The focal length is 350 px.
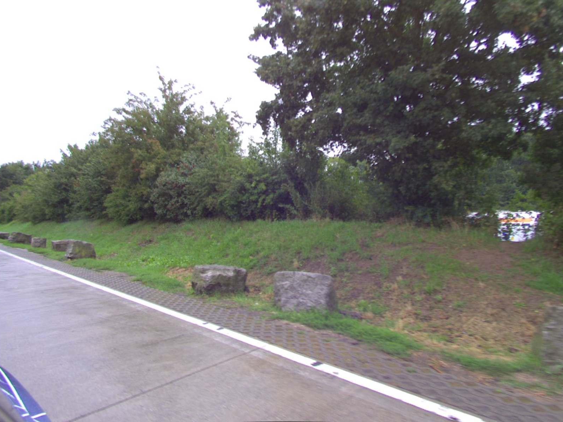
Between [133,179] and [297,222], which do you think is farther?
[133,179]

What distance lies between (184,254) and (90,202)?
12.5 m

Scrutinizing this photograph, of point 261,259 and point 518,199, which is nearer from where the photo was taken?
point 261,259

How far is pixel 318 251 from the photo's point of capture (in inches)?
345

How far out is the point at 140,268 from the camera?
10.7 metres

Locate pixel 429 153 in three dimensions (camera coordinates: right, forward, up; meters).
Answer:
(3.46, 8.15, 1.32)

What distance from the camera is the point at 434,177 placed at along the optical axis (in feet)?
26.6

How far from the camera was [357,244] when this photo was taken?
8392 millimetres

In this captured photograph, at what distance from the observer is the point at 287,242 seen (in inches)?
382

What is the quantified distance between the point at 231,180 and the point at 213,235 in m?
2.10

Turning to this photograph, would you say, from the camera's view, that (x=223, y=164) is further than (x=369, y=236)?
Yes

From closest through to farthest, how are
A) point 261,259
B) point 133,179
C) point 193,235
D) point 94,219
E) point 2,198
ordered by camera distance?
point 261,259
point 193,235
point 133,179
point 94,219
point 2,198

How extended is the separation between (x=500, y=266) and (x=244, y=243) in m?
6.79

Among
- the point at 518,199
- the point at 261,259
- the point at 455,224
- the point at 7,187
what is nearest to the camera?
the point at 455,224

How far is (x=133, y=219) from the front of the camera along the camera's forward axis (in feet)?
65.5

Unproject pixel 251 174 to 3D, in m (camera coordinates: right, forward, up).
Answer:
(-1.13, 13.28, 1.33)

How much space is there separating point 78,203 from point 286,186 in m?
18.0

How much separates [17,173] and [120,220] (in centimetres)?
4465

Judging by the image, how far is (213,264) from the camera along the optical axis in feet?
33.6

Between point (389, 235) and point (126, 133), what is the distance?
14.9 meters

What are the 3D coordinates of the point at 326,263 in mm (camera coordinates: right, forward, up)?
(1073, 8349, -1211)

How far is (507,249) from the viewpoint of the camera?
271 inches

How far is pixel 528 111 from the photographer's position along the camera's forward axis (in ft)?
25.3
